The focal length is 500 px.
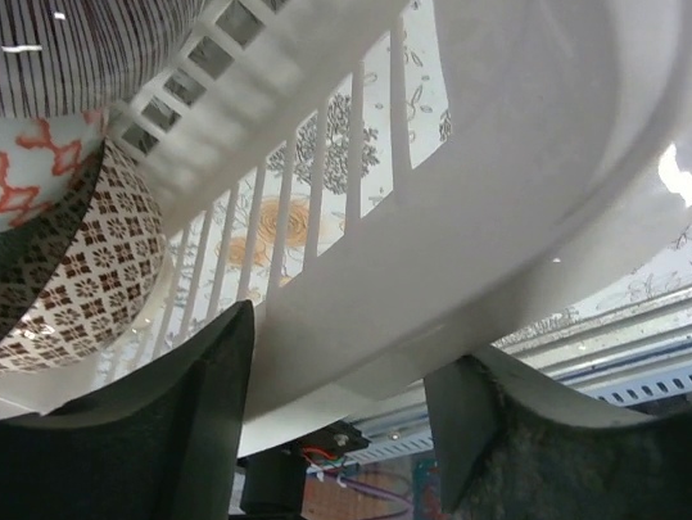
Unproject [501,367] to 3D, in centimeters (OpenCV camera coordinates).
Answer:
(2.8, 2.0, 9.2)

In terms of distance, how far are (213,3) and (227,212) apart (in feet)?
0.292

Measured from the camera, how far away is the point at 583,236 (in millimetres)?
76

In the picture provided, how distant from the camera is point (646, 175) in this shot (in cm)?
7.1

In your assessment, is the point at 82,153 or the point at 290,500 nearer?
the point at 82,153

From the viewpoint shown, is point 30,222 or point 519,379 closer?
point 519,379

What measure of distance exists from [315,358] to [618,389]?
363 mm

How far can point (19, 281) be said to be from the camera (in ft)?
0.583

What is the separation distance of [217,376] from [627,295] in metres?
0.288

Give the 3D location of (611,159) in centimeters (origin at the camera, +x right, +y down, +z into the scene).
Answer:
(3.9, -1.5, 7.4)

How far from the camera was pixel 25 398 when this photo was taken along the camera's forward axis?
0.237 metres

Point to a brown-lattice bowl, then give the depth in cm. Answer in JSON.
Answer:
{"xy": [68, 272], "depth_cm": 16.8}

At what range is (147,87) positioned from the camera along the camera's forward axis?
216mm

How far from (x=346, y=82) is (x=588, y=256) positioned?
0.469 feet

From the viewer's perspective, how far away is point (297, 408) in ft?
0.386

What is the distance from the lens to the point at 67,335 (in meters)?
0.181

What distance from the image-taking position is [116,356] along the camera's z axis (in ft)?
0.725

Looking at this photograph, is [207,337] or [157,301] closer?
[207,337]
